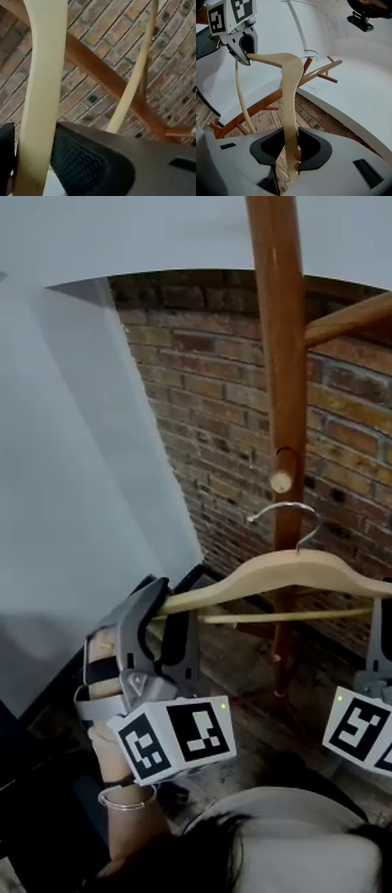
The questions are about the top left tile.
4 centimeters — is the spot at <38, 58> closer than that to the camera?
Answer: no
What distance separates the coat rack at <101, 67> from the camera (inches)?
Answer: Maybe 8.7 inches.
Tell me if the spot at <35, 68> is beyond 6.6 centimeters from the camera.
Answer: yes
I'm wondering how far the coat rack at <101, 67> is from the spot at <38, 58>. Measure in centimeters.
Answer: ~14.0 centimeters
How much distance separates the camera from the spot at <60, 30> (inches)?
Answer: It's roughly 3.9 inches from the lens.
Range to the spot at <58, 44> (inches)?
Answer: About 3.9 inches from the camera.
